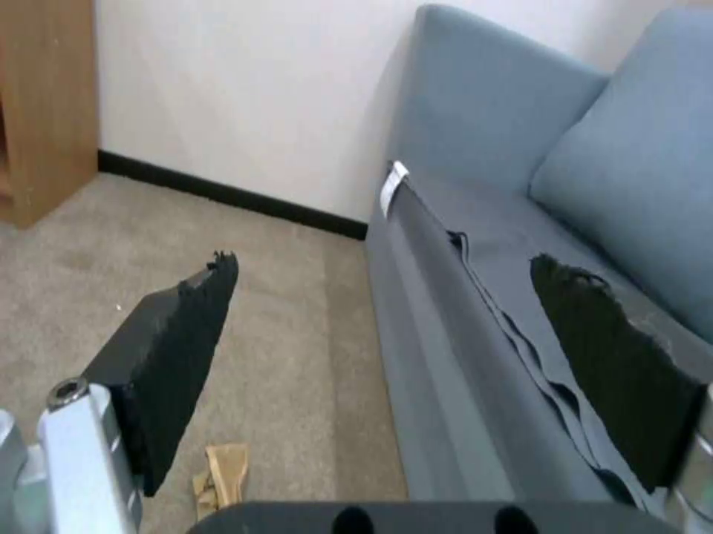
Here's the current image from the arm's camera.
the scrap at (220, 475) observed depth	46 cm
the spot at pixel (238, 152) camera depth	110 cm
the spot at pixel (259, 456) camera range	58 cm
